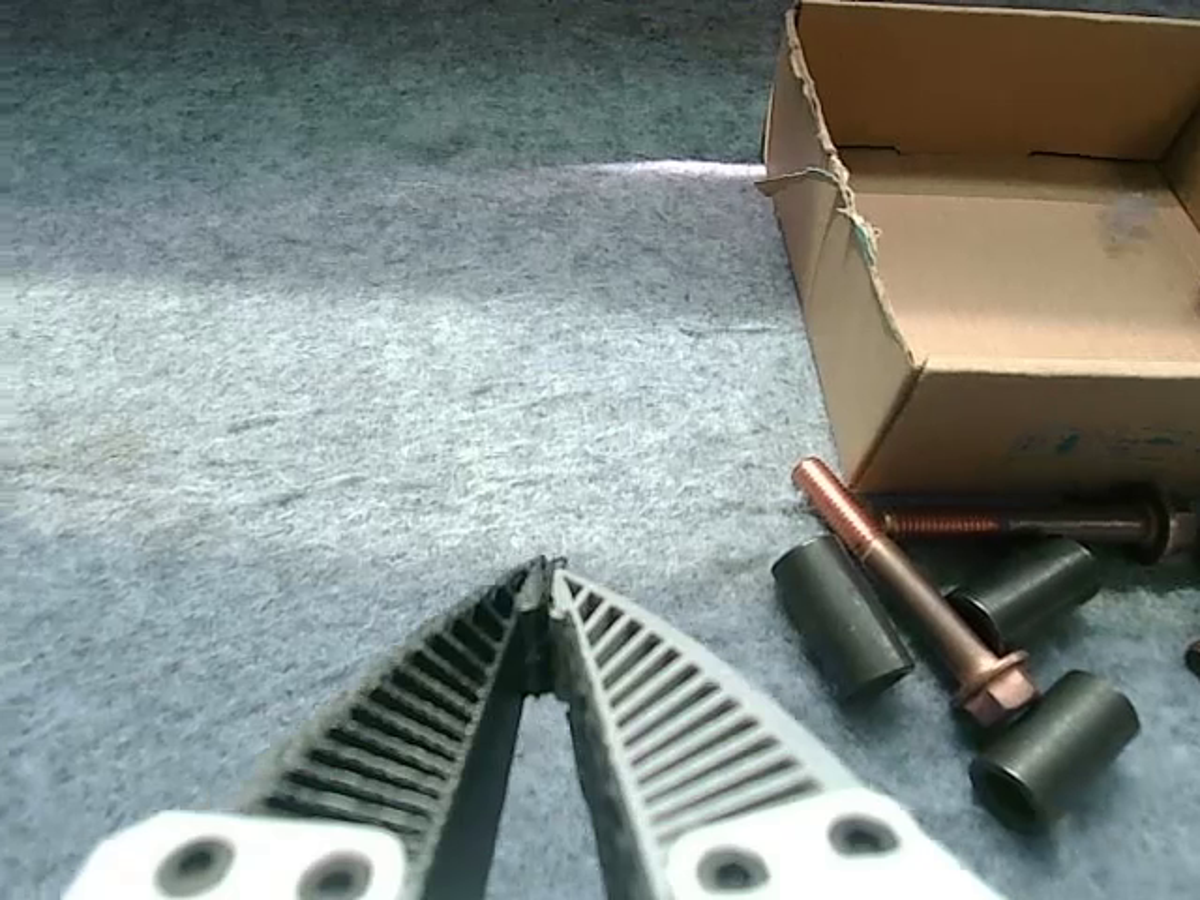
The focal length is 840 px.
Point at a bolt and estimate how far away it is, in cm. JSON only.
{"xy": [998, 689], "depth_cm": 17.9}
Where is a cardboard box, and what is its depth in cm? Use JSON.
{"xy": [981, 182], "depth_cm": 29.8}
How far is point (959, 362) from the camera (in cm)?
18.0
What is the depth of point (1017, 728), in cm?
17.8
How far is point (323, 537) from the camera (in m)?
0.21
